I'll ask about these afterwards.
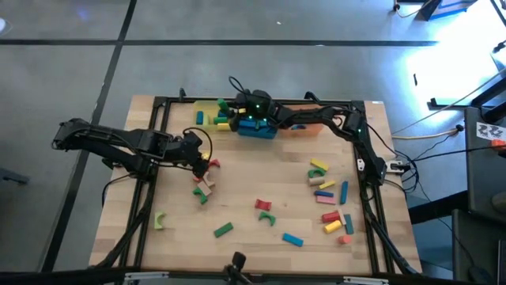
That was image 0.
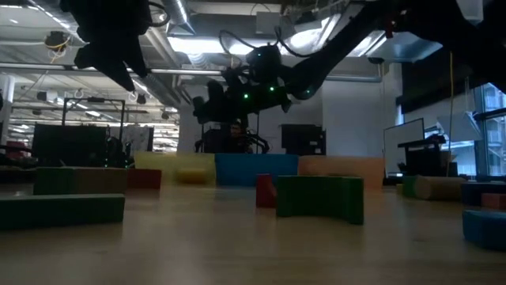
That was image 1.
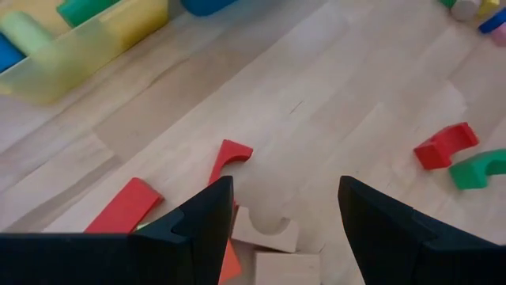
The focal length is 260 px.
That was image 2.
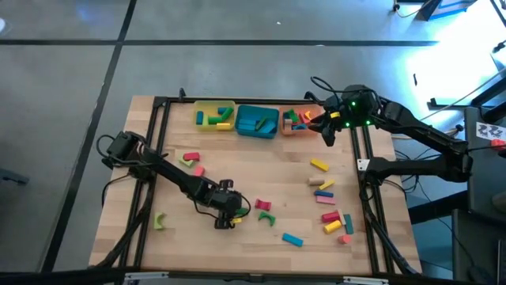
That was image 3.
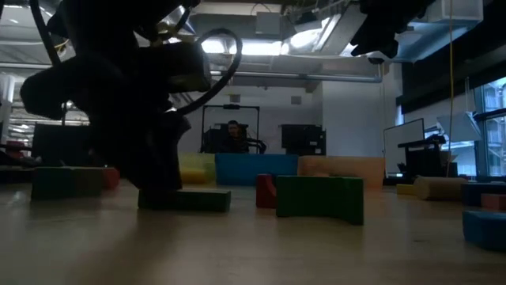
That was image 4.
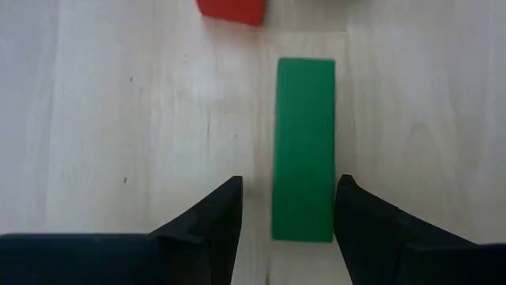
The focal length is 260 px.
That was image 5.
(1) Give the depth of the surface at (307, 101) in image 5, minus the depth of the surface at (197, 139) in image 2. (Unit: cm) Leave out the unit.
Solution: -16.4
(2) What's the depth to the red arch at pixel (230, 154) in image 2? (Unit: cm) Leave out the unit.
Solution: 23.8
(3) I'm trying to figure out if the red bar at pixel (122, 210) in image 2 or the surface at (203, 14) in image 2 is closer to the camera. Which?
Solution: red bar at pixel (122, 210) in image 2
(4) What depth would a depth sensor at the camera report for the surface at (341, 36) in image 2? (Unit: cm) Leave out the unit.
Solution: 32.9
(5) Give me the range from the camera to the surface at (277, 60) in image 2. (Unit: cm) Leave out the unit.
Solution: 30.3
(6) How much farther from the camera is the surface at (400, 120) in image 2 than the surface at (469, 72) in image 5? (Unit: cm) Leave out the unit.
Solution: 19.8
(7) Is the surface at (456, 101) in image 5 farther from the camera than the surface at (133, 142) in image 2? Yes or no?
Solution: no
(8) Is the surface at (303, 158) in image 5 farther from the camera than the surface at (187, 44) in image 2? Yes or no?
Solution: no
